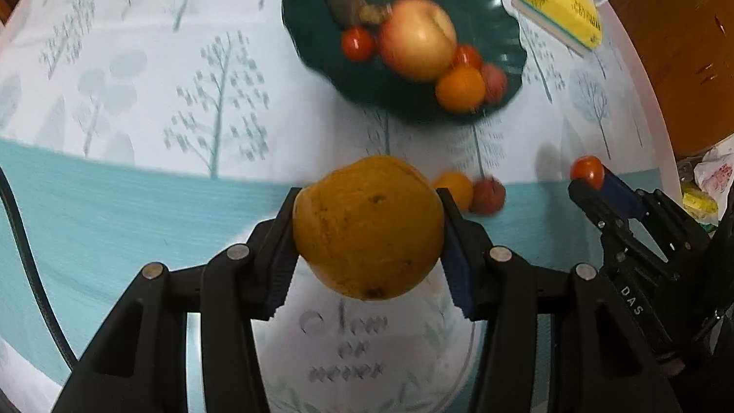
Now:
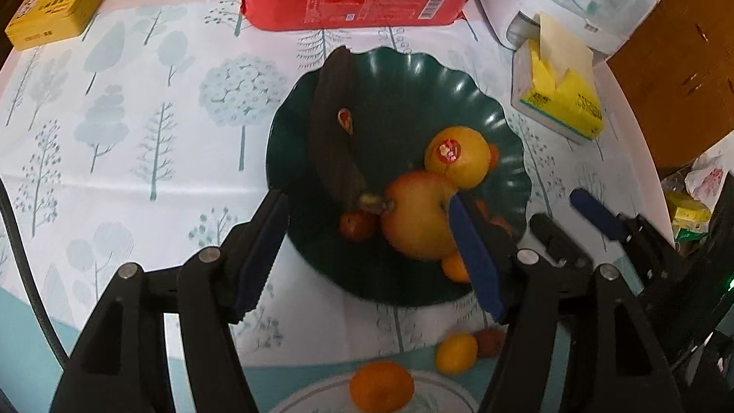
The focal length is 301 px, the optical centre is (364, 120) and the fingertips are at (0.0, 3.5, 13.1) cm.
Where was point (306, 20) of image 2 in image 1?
out of view
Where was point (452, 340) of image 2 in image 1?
[446, 179]
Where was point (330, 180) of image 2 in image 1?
[338, 6]
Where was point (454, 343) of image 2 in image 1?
[447, 181]
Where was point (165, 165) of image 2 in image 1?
[192, 6]
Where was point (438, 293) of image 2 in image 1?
[431, 115]
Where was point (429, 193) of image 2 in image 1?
[423, 5]
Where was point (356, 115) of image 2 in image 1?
out of view
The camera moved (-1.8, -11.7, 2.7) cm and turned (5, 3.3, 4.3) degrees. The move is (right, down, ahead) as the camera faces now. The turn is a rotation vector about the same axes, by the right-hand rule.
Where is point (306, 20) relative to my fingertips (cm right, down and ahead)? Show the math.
Same point in image 1: out of view, so can't triangulate
Depth by eye ≈ 31.1 cm
Right of the camera ≈ -6.3 cm
Down from the camera ≈ -10.9 cm
From the fingertips = (right, down, depth) - fingertips = (-6.3, -10.9, 31.1) - (0.0, 3.5, 13.1) = (-6.3, -14.4, 18.0) cm
Would the fingertips close on that exact spot? no
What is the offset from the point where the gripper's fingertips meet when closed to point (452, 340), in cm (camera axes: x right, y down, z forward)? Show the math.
Same point in image 1: (446, 179)
Lens distortion: too large to triangulate
Depth by eye ≈ 17.8 cm
Right of the camera ≈ 6.8 cm
Down from the camera ≈ 16.9 cm
From the fingertips = (right, down, depth) - fingertips = (6.8, 16.9, 17.8) - (0.0, 3.5, 13.1) = (6.8, 13.4, 4.7) cm
Would the fingertips close on that exact spot? no
